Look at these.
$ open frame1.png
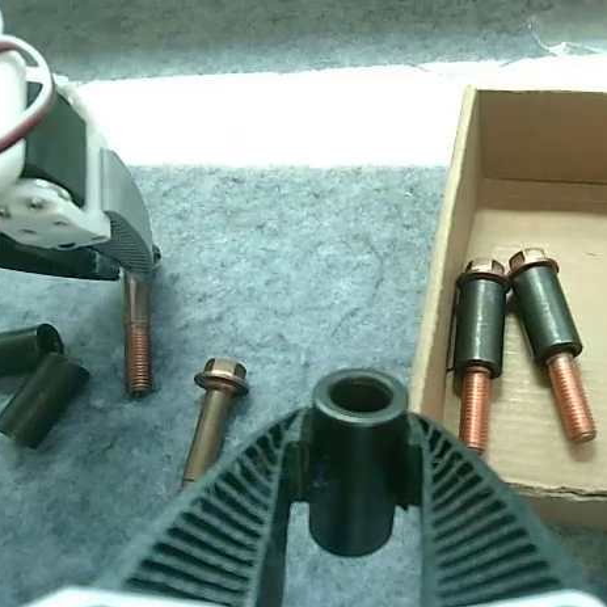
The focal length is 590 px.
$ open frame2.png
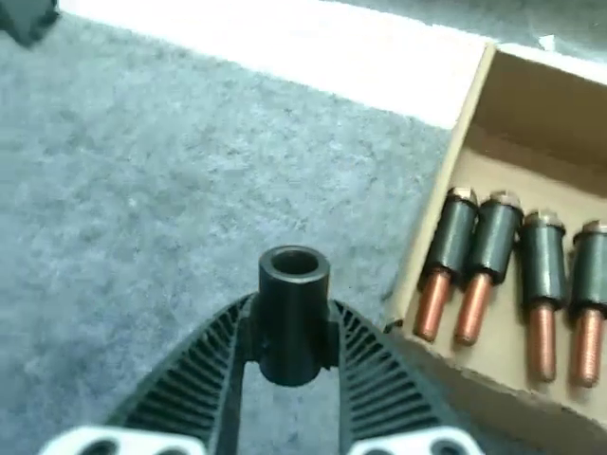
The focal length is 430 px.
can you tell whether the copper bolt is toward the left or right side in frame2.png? right
